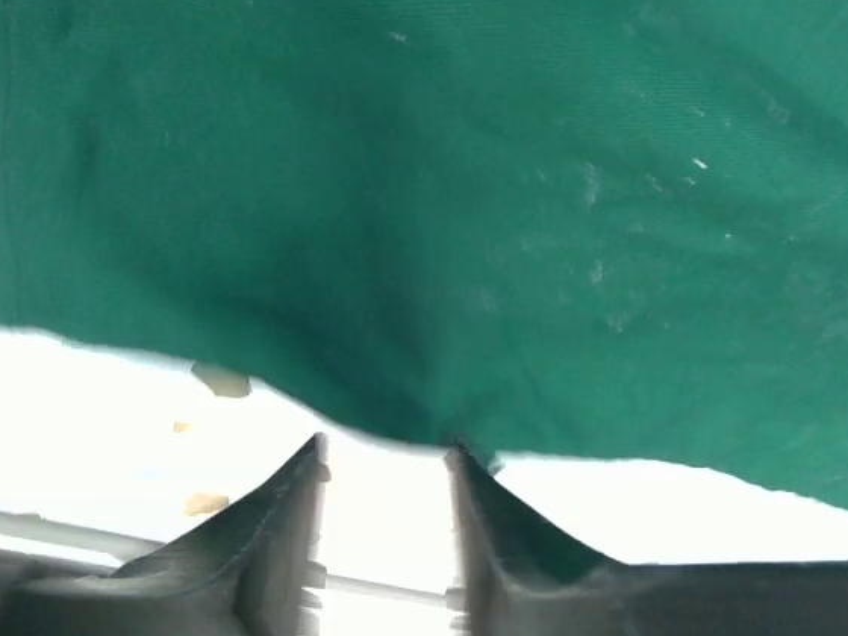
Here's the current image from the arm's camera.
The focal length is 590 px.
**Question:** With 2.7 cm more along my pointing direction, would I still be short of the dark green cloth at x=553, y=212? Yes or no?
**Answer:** yes

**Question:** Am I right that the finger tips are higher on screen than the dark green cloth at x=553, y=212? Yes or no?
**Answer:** No.

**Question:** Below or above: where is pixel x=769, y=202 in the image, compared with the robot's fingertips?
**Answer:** Pixel x=769, y=202 appears above the robot's fingertips in the image.

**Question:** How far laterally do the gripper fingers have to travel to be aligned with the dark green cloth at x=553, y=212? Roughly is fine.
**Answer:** My estimate is 4 cm right.

